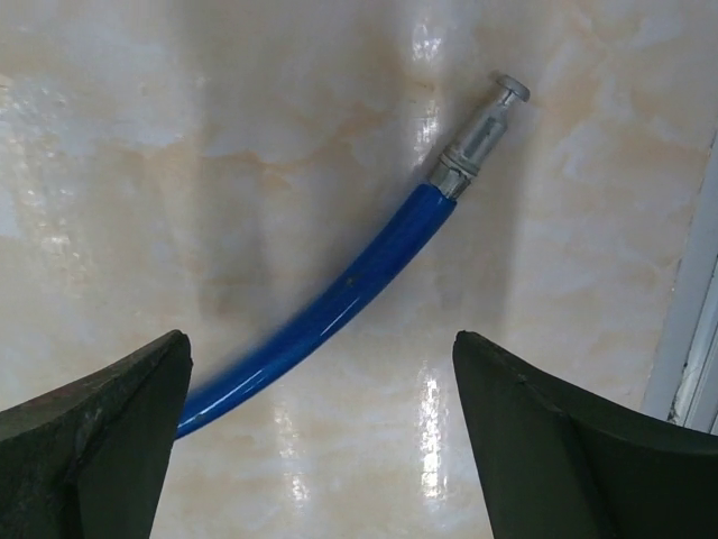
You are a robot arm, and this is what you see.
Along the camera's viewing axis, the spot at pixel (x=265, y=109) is 129 millimetres out.
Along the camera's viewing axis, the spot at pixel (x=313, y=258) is 150 millimetres out.
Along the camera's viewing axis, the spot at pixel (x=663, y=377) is 176 millimetres out.
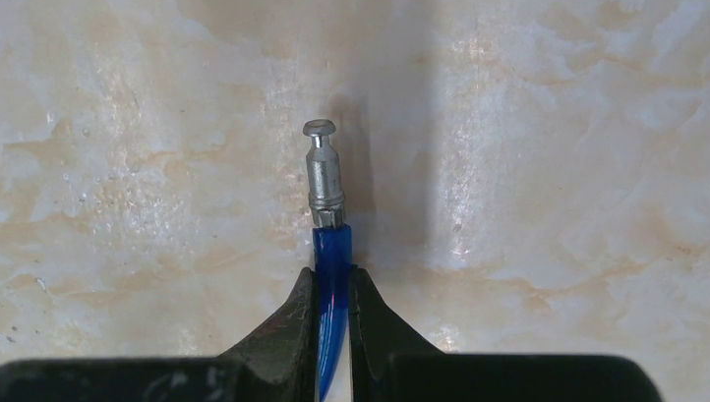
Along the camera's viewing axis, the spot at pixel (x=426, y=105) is 127 millimetres out.
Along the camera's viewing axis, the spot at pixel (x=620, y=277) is 144 millimetres out.
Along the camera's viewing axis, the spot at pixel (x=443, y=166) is 134 millimetres out.
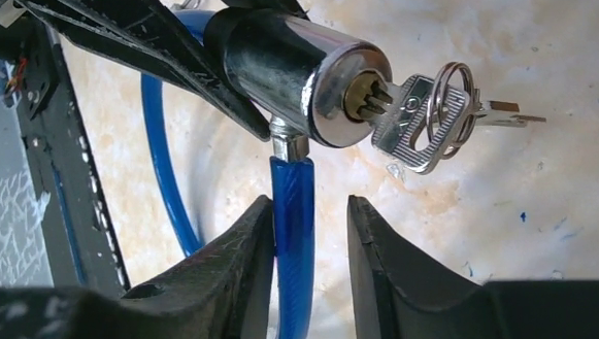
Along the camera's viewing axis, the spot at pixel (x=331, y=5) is 245 millimetres out.
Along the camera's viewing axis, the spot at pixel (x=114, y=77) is 407 millimetres out.
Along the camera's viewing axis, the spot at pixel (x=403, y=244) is 100 millimetres out.
